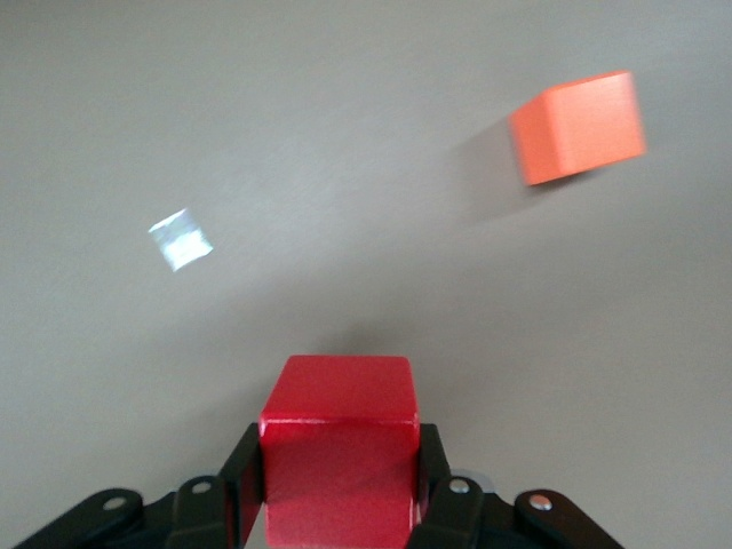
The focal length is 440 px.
less depth (the red block at [339, 452] vs the orange cube at [577, 125])	the red block
less depth (the spot at pixel [64, 428] vs the spot at pixel [394, 421])	the spot at pixel [394, 421]
less depth (the spot at pixel [303, 384] vs the spot at pixel [364, 199])	the spot at pixel [303, 384]
the spot at pixel [525, 152] depth	28.6 centimetres
measured depth of the spot at pixel [336, 162]	27.5 centimetres
the spot at pixel [169, 191] depth from viewpoint	26.2 centimetres
Euclidean the orange cube at [577, 125]–the red block at [339, 452]	22.1 centimetres
the spot at pixel [394, 421] to the spot at pixel [336, 162] straight line	18.4 centimetres
